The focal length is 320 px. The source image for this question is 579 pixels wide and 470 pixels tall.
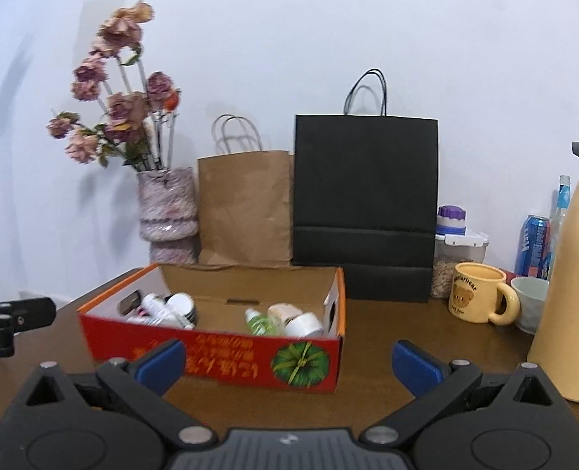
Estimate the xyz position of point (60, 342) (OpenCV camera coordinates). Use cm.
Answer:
(-35.4, 15.5, 37.3)

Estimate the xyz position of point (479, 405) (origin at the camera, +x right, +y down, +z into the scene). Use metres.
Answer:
(0.056, 0.048, 0.070)

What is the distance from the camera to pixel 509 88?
1.682ft

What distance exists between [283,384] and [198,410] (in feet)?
0.307

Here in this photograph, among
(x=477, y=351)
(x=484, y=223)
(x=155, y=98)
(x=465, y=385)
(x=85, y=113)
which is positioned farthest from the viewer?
(x=85, y=113)

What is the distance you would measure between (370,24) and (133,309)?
71.0 cm

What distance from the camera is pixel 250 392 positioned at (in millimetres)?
303

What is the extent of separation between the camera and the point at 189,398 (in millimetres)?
287

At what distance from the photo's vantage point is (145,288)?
0.489 metres

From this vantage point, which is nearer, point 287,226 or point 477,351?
point 477,351

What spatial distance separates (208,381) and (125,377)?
0.279 m

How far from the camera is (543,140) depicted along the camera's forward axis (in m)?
0.514

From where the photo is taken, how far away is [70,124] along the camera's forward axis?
0.573 m

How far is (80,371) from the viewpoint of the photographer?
0.313 meters

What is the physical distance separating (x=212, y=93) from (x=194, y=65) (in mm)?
96

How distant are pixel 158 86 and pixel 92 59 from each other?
15.2cm

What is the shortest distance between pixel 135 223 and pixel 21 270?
71.1 cm

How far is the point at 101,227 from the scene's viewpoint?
793mm

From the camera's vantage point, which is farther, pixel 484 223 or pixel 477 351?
pixel 484 223

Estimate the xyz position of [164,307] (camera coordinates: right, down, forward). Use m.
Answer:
(-0.179, 0.101, 0.419)

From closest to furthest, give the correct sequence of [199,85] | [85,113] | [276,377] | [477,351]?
1. [276,377]
2. [477,351]
3. [199,85]
4. [85,113]

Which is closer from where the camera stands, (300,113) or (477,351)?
(477,351)

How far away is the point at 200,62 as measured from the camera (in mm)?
642
